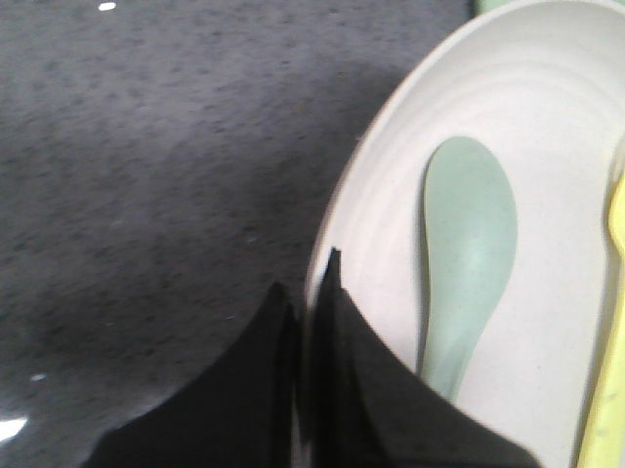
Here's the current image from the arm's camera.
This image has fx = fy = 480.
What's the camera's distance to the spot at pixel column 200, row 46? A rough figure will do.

0.24 meters

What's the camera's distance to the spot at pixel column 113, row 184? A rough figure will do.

0.21 meters

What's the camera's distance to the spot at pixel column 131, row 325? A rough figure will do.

0.20 meters

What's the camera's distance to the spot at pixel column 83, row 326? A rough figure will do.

0.19 meters

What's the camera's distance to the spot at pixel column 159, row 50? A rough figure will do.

0.23 meters

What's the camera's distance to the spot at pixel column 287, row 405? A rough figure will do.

0.09 meters

